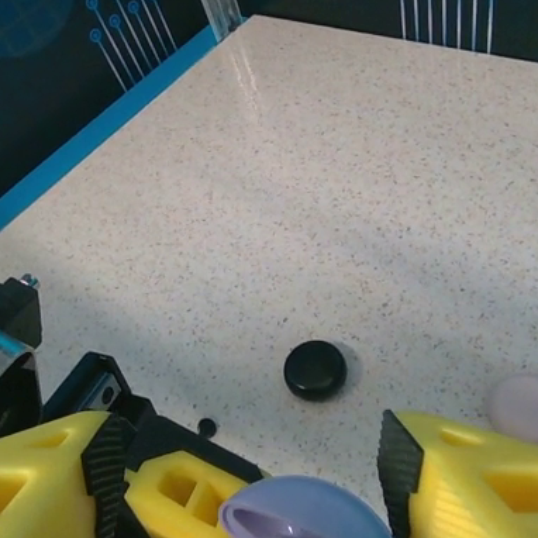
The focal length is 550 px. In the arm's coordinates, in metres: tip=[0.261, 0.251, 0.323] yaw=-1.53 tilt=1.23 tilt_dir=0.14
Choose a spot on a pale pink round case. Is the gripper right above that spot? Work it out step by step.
Pale pink round case: pixel (531, 407)
Spot straight below the gripper: (310, 527)
Error right in the image: about 0.111 m
Error up in the image: about 0.126 m
Image right, in the arm's axes = (cos(yaw), sin(yaw)) = (cos(-1.53), sin(-1.53)) = (0.041, -0.999)
Image up, in the arm's axes = (-sin(yaw), cos(yaw)) = (0.999, 0.041)
Move = error right * image right + error up * image up = 0.111 * (0.041, -0.999) + 0.126 * (0.999, 0.041) = (0.130, -0.106) m
New position = tip + move = (0.261, 0.251) + (0.130, -0.106) = (0.391, 0.145) m
Distance to move = sqrt(0.130^2 + (-0.106)^2) = 0.168 m
Lined up (within 0.02 m)? 0.168 >= 0.02, so no
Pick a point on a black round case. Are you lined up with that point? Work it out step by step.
Black round case: pixel (316, 369)
Spot straight below the gripper: (310, 527)
Error right in the image: about -0.027 m
Error up in the image: about 0.176 m
Image right, in the arm's axes = (cos(yaw), sin(yaw)) = (cos(-1.53), sin(-1.53)) = (0.041, -0.999)
Image up, in the arm's axes = (-sin(yaw), cos(yaw)) = (0.999, 0.041)
Move = error right * image right + error up * image up = -0.027 * (0.041, -0.999) + 0.176 * (0.999, 0.041) = (0.175, 0.034) m
New position = tip + move = (0.261, 0.251) + (0.175, 0.034) = (0.436, 0.285) m
Distance to move = sqrt(0.175^2 + 0.034^2) = 0.178 m
Lined up (within 0.02 m)? 0.178 >= 0.02, so no
